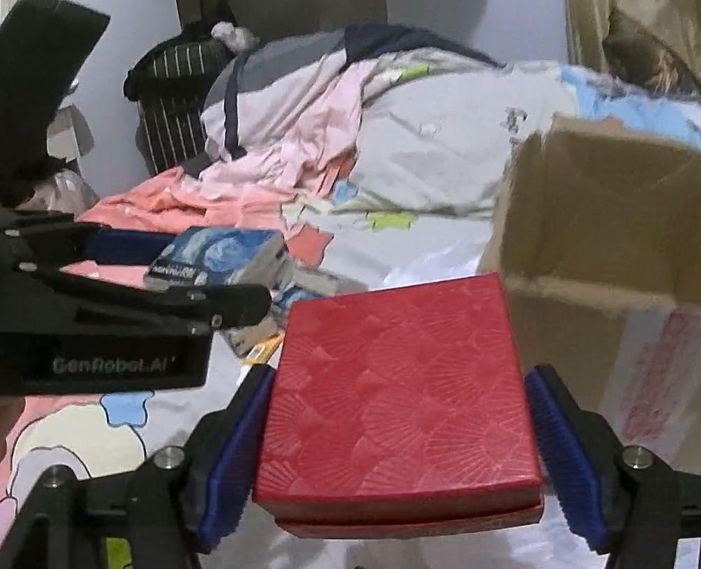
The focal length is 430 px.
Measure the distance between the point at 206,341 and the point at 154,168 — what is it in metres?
1.17

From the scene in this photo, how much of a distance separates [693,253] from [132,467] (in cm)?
48.2

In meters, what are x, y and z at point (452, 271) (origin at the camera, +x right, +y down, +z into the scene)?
(0.092, -0.011, 0.376)

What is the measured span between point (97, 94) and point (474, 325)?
1.37 meters

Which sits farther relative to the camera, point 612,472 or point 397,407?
point 397,407

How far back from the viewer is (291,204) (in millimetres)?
620

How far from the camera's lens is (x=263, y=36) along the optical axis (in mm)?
1398

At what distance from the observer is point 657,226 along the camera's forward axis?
12.67 inches

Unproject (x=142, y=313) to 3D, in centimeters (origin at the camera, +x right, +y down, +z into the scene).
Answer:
(-5.8, 0.9, 10.9)

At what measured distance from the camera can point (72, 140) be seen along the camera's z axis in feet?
2.65

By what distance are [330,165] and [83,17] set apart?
58.6 centimetres

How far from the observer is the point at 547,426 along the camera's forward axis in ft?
0.28

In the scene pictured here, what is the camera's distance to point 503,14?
41.78 inches

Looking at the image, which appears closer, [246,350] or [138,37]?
[246,350]

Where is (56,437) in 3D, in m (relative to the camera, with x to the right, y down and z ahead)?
(-0.259, 0.134, 0.289)

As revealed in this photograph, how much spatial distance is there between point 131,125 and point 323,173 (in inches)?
35.41

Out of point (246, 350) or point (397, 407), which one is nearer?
point (397, 407)

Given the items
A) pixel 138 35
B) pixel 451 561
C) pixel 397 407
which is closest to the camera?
pixel 397 407

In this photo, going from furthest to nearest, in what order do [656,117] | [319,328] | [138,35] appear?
[138,35]
[656,117]
[319,328]

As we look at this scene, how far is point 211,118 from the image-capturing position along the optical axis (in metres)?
0.76

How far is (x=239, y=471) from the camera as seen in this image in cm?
8.2

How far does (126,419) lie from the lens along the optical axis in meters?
0.30

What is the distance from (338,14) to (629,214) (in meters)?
1.30
